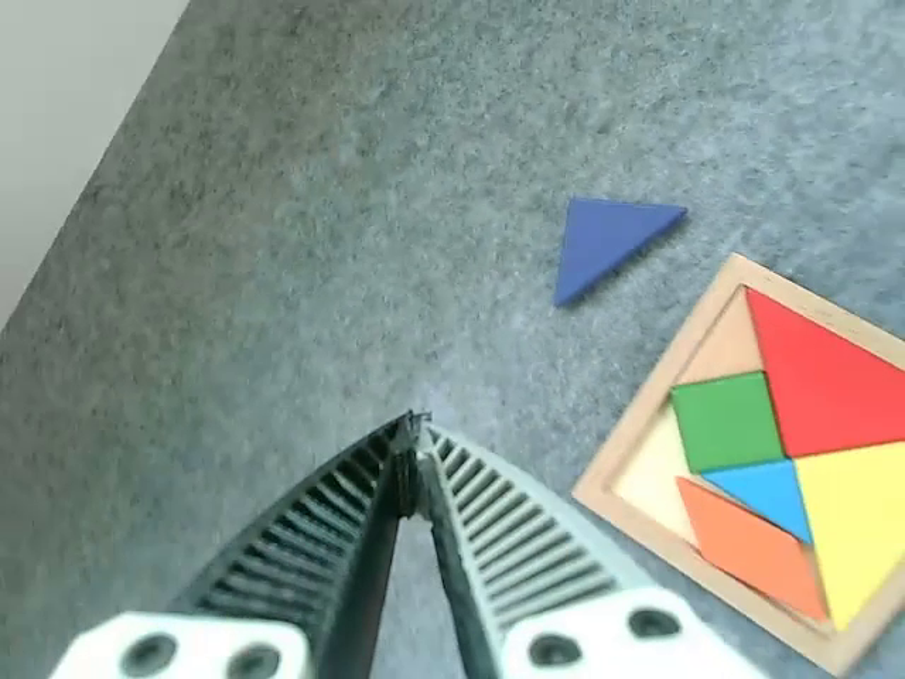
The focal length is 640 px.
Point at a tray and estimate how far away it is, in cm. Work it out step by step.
Pixel: (637, 440)
Edges: (710, 590), (885, 331)
Apparent span = √((885 - 710)² + (590 - 331)²) = 313 px
Real span ≈ 11.9 cm
Distance = focal length · real span / apparent span = 640 · 11.9 / 313 = 24.3 cm
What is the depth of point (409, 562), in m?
0.306
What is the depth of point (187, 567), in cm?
34.8
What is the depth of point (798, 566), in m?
0.245
